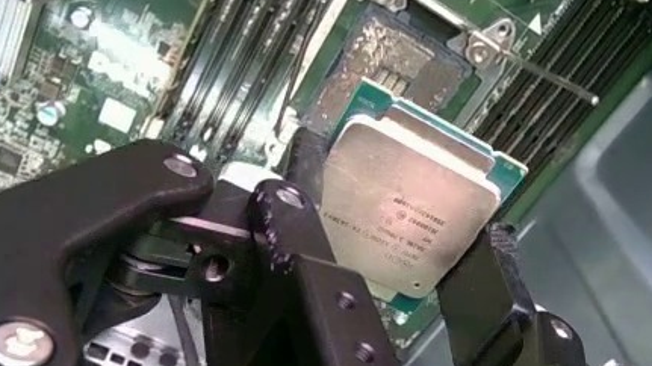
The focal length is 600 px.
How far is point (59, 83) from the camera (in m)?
0.251
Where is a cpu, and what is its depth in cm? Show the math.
Position in the image: (409, 210)
Edge pixels: (325, 155), (473, 241)
Apparent size = sqrt((473 - 325)**2 + (241 - 155)**2) = 171 px
Real size ~ 4.3 cm
Depth = focal length * real size / apparent size = 600 * 4.3 / 171 = 15.1 cm
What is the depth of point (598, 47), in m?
0.245
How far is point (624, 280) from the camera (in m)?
0.216
